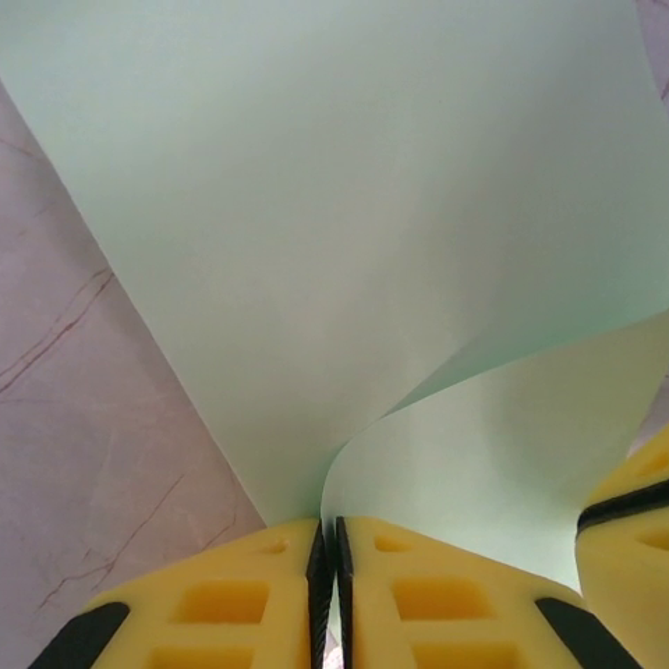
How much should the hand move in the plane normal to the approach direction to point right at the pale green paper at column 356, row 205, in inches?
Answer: 0.2 in to the right; 2.1 in up
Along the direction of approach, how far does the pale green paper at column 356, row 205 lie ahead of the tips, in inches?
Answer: About 0.6 in
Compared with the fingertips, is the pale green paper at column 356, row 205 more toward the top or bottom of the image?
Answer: Top
